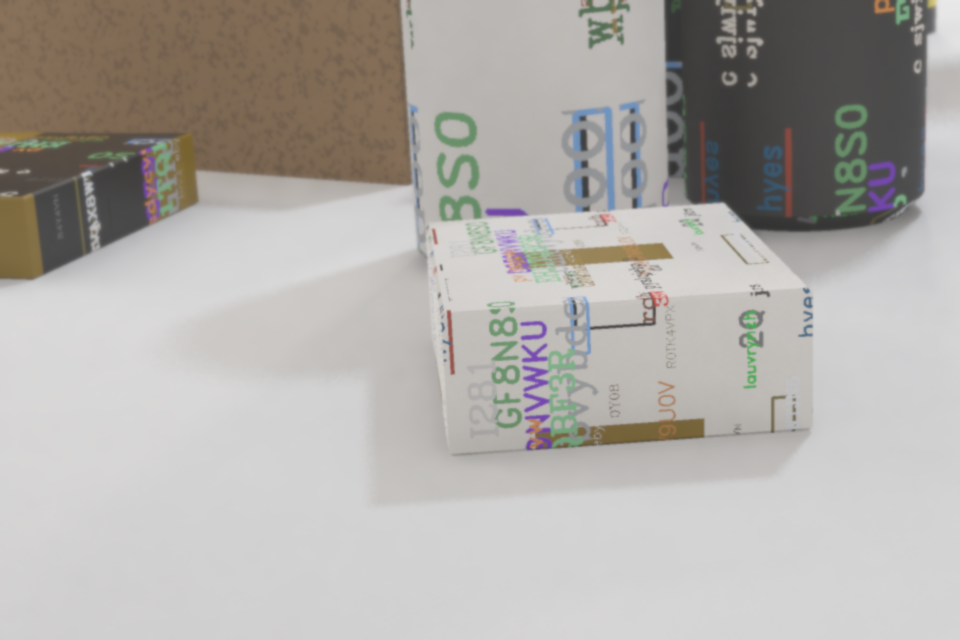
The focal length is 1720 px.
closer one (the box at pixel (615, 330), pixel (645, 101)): box at pixel (615, 330)
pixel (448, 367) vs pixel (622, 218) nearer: pixel (448, 367)
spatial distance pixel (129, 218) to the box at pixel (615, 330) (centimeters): 26.2
